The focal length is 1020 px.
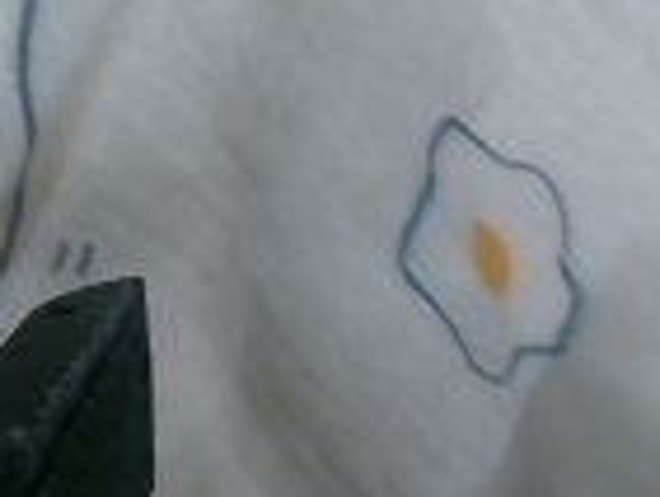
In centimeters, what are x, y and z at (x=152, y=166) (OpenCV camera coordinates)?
(-2.3, -1.0, 13.3)

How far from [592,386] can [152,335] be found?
5.7 centimetres

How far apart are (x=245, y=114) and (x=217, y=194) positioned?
11mm

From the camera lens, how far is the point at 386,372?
0.132 metres

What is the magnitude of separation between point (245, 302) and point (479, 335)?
3.0 centimetres

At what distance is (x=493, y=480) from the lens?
0.423ft

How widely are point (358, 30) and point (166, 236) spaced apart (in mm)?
37

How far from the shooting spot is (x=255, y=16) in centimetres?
13.5

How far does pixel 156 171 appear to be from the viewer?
0.133 metres

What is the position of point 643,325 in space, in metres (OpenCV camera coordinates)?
(0.039, 0.010, 0.126)

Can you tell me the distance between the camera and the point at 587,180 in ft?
0.422

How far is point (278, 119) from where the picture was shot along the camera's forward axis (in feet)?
0.436

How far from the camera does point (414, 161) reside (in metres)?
0.132

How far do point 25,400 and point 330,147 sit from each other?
2.58 inches

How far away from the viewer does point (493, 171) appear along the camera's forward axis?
0.429ft

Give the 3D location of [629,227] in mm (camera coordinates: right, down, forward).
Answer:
(38, -3, 127)

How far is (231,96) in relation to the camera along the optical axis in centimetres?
13.4

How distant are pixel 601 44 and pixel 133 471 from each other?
8.1cm
